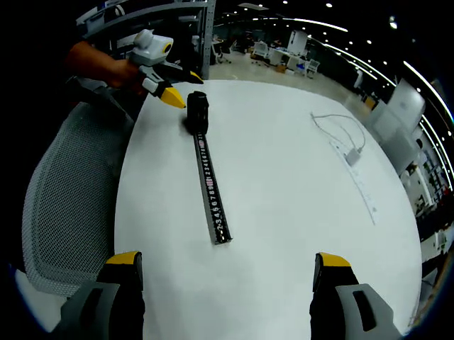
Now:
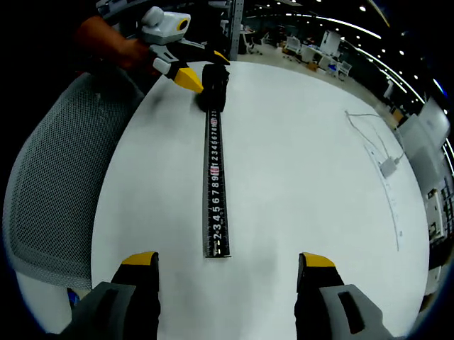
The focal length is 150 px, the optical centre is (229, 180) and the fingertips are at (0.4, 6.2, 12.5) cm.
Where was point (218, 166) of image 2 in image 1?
[212, 179]
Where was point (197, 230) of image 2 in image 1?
[204, 228]
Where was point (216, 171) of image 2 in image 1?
[211, 182]
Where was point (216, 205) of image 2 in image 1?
[215, 206]
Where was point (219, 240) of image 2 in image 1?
[221, 230]
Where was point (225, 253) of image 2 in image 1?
[227, 238]
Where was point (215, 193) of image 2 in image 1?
[213, 198]
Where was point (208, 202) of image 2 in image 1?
[209, 205]
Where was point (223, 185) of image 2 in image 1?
[218, 193]
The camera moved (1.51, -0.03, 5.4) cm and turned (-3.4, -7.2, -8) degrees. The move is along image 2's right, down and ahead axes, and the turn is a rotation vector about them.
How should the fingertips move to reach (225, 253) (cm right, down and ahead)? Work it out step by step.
Match in image 1: (227, 238)
Lens distortion: too large to triangulate
Depth by eye ≈ 13.4 cm
Right of the camera ≈ -0.4 cm
Down from the camera ≈ 7.2 cm
From the fingertips = (right, down, depth) − fingertips = (-0.4, 7.2, 13.4) − (0.4, 6.2, 12.5) = (-0.8, 1.0, 0.9) cm
Would the fingertips close on that exact spot? maybe
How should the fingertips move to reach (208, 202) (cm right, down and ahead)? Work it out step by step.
Match in image 1: (209, 205)
Lens distortion: small
Without the rotation = (209, 205) rotated by (3.4, 7.2, 8) degrees = (225, 194)
Shift in x = 225 − 208 = 17 px
Pixels from centre = 225 − 229 = -4 px
Depth = (focal length × move right − pixels from centre × move ahead) ÷ shift = (150 × 1.51 − (-4) × 5.4) ÷ 17 = (226.5 − (-21.6)) ÷ 17 = 248.1 ÷ 17 = 14.6 cm
Right of the camera ≈ -2.0 cm
Down from the camera ≈ 2.3 cm
From the fingertips = (right, down, depth) − fingertips = (-2.0, 2.3, 14.6) − (0.4, 6.2, 12.5) = (-2.4, -3.9, 2.1) cm
Would the fingertips close on that exact spot? no
